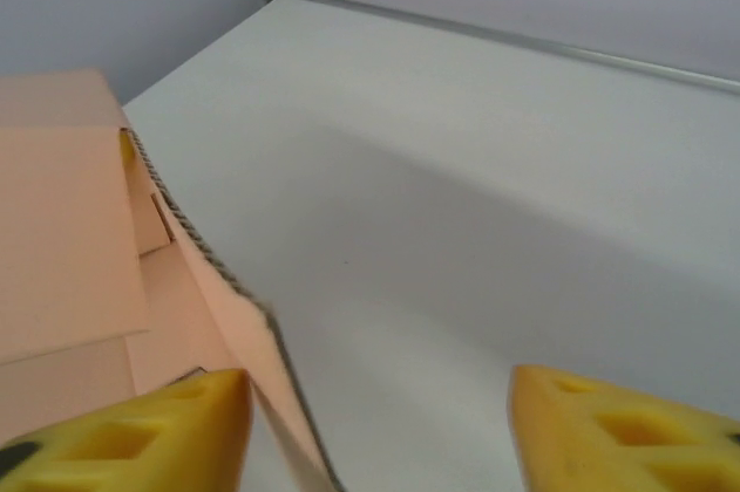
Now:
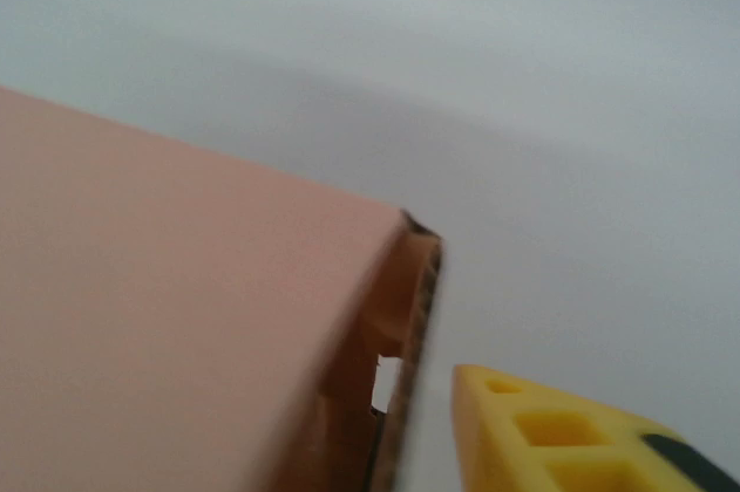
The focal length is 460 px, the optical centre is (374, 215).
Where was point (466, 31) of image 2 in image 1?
[582, 150]
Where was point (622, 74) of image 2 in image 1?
[718, 197]
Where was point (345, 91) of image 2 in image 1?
[478, 185]
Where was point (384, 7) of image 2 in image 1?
[520, 128]
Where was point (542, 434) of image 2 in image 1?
on the gripper
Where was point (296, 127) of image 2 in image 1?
[438, 204]
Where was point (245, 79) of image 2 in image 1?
[410, 168]
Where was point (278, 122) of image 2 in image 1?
[427, 200]
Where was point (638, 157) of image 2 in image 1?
[720, 266]
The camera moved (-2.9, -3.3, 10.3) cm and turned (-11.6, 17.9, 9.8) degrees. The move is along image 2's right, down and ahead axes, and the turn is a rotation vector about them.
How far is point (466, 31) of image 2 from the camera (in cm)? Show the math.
Match in image 1: (582, 150)
Lens distortion: small
With the camera's turn undone = (582, 150) rotated by (11.6, -17.9, -9.8) degrees = (412, 38)
Disparity in x = 412 − 466 = -54 px
Pixels from centre = 412 − 374 = 38 px
Depth = (focal length × move right − pixels from centre × move ahead) ÷ disparity = (460 × (-2.9) − 38 × 10.3) ÷ (-54) = (-1334 − 391.4) ÷ (-54) = -1725.4 ÷ (-54) = 32.0 cm
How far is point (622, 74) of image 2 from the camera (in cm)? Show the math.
Match in image 1: (718, 197)
Lens distortion: small
With the camera's turn undone = (718, 197) rotated by (11.6, -17.9, -9.8) degrees = (526, 71)
Disparity in x = 526 − 622 = -96 px
Pixels from centre = 526 − 374 = 152 px
Depth = (focal length × move right − pixels from centre × move ahead) ÷ disparity = (460 × (-2.9) − 152 × 10.3) ÷ (-96) = (-1334 − 1565.6) ÷ (-96) = -2899.6 ÷ (-96) = 30.2 cm
